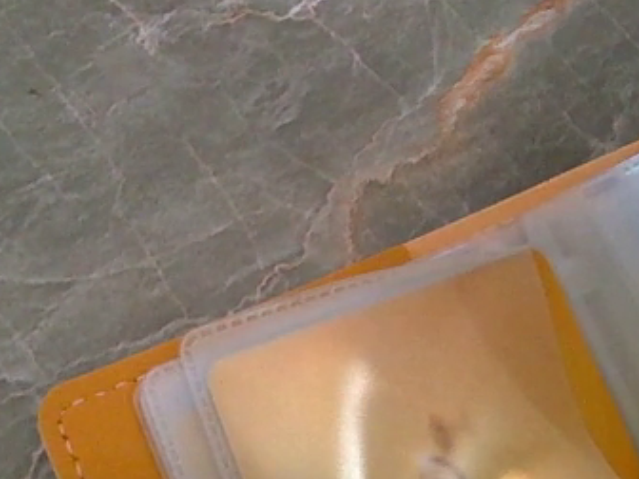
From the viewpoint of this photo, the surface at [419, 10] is 5in away.
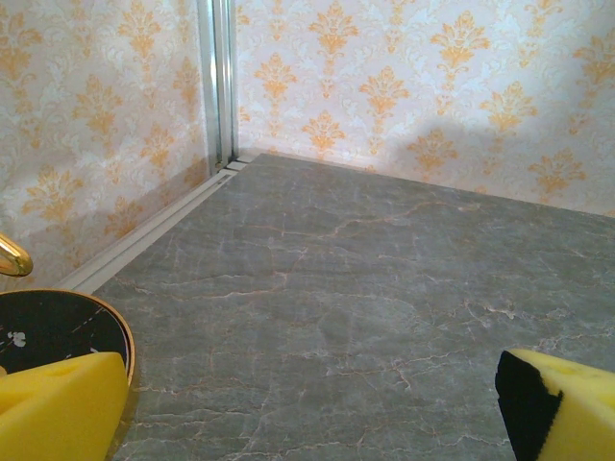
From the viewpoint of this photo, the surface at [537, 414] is 3in away.
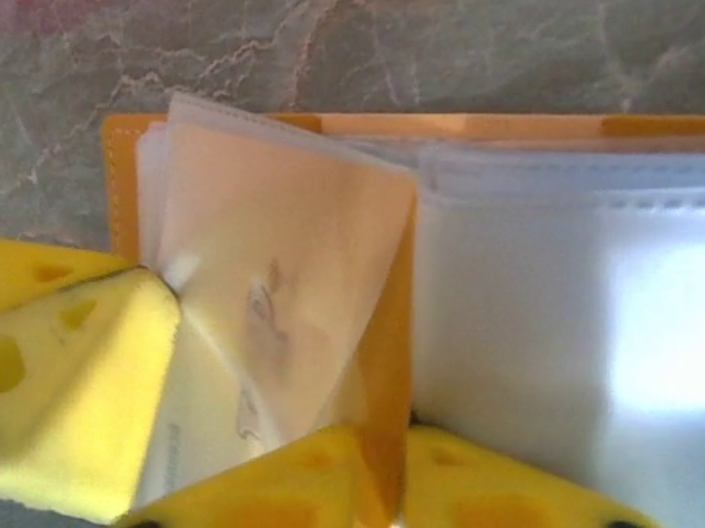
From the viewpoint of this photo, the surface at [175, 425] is 5in away.
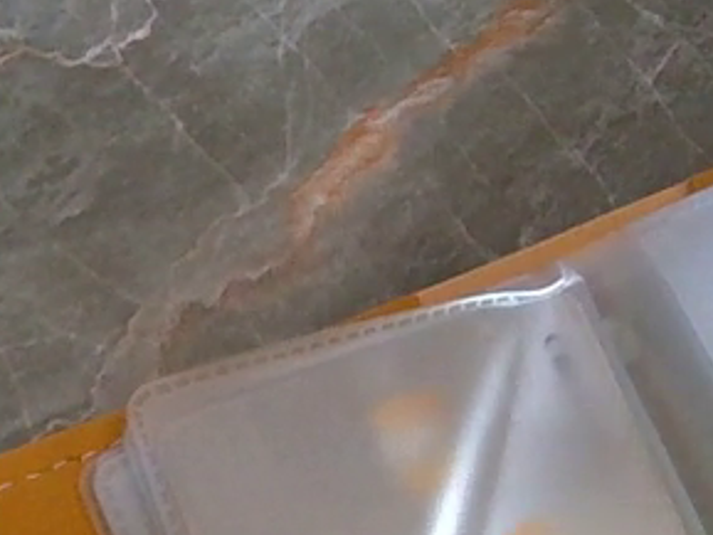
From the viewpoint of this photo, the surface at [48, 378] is 4in away.
